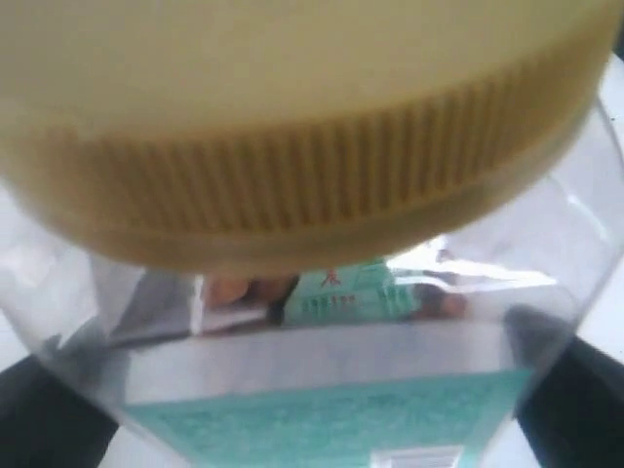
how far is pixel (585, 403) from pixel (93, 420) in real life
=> 96 mm
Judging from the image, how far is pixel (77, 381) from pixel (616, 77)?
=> 287 mm
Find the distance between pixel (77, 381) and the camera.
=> 95 mm
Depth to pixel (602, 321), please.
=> 183 mm
